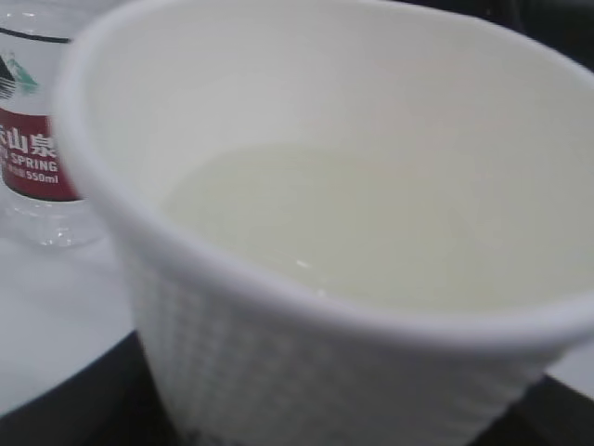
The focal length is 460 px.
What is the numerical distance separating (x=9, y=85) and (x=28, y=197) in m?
0.06

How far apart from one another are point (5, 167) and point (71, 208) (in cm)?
4.0

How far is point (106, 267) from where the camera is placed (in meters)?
0.27

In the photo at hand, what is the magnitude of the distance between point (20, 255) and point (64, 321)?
0.190 feet

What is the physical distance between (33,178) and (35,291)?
60 millimetres

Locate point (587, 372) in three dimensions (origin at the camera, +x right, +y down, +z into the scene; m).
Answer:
(0.183, 0.104, 0.290)

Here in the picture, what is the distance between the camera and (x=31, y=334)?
0.22 m

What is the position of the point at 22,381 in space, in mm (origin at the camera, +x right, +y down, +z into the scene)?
(-122, 77, 204)

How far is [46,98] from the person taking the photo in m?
0.22

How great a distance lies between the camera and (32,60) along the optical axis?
215 millimetres

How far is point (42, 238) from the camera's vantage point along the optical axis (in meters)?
0.28

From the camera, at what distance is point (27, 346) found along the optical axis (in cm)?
21.9

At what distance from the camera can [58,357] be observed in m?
0.22

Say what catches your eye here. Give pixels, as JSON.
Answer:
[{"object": "cup", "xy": [306, 373]}]

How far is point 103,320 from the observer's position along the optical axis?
0.24 m
